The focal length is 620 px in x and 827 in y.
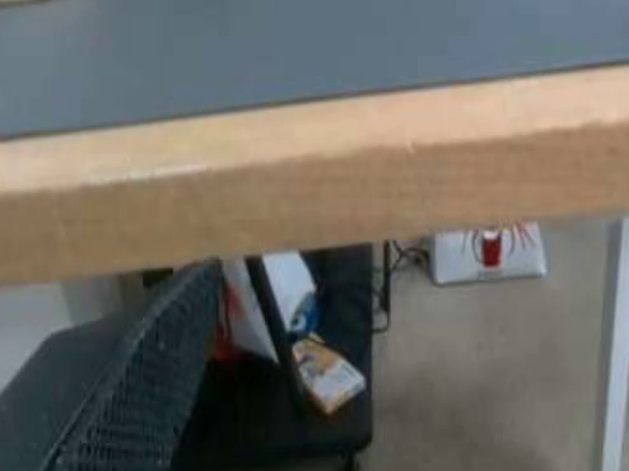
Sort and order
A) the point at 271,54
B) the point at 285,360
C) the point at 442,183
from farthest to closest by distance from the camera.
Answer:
1. the point at 285,360
2. the point at 271,54
3. the point at 442,183

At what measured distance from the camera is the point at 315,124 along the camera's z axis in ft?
0.577

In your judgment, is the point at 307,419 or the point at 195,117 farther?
the point at 307,419

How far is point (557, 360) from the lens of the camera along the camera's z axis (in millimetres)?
1272

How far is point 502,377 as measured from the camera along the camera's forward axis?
127.1cm

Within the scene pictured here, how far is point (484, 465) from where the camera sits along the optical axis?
1.100 metres

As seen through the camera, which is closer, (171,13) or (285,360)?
(171,13)

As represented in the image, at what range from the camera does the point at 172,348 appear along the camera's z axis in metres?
0.103

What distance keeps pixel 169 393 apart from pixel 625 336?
84.4 centimetres

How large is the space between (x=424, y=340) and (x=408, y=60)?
124.5 centimetres

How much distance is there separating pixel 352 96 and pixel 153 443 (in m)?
0.114

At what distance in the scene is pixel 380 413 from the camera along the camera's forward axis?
1.263 meters

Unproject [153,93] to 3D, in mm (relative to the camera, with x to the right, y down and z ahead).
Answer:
(-54, -37, 224)

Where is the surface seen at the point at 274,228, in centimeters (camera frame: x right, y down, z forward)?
(-1.0, -0.1, 16.7)

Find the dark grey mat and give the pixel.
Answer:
(292, 22)

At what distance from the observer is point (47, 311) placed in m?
0.996

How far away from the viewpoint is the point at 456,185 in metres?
0.156

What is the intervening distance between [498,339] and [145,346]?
1361mm
